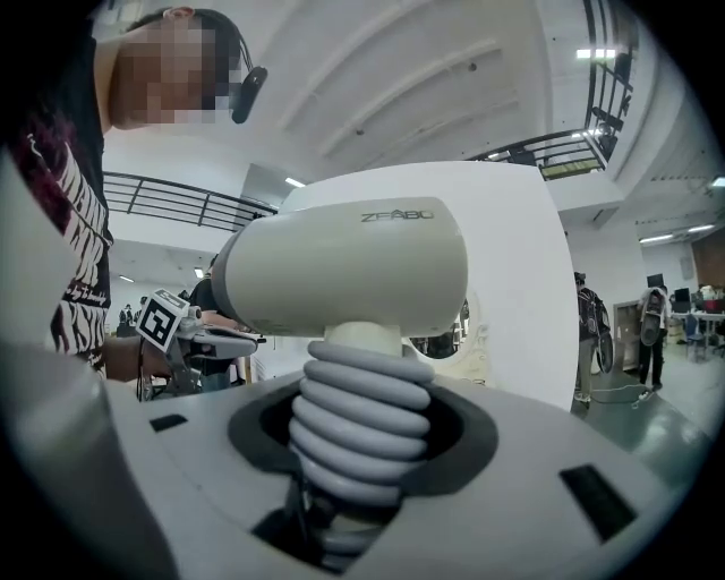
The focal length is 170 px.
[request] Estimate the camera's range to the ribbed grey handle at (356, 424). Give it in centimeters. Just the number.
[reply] 6.1
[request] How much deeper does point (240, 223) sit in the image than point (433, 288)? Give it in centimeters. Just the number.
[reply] 302.2
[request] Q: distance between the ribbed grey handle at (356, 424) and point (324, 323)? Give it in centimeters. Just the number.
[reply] 5.4
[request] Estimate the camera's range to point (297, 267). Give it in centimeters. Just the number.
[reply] 8.5
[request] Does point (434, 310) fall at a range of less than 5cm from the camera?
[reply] no
